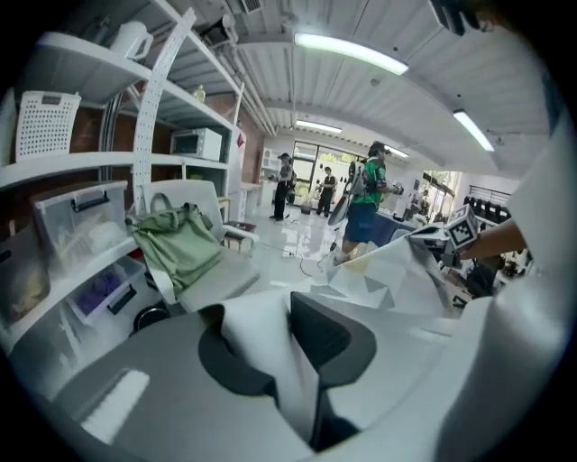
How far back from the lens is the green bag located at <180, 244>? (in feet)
Around 2ft.
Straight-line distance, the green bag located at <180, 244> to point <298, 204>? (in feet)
Around 16ft.
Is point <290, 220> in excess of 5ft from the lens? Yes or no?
Yes.
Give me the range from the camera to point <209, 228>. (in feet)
Around 3ft.
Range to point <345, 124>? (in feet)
Around 9ft.
